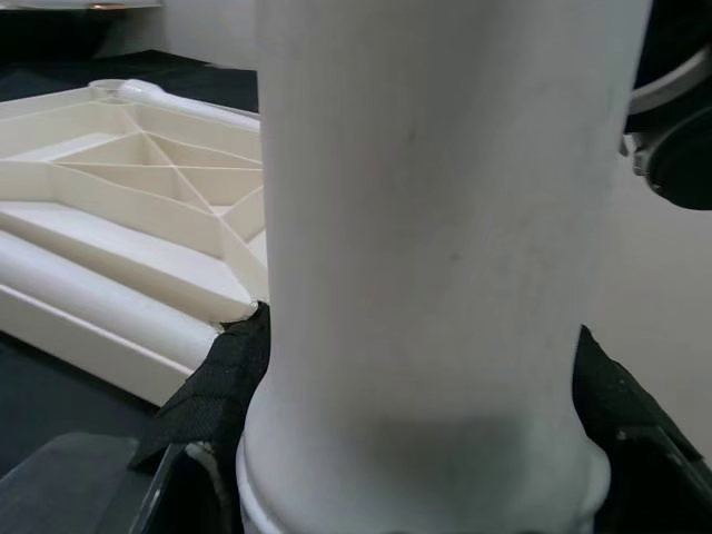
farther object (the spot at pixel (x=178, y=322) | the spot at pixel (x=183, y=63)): spot at pixel (x=183, y=63)
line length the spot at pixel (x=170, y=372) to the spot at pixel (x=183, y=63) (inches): 30.2
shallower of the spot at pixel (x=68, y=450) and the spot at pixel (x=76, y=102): spot at pixel (x=68, y=450)
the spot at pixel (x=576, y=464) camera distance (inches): 2.4
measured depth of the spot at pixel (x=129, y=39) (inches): 34.5
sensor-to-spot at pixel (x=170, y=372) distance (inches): 8.3
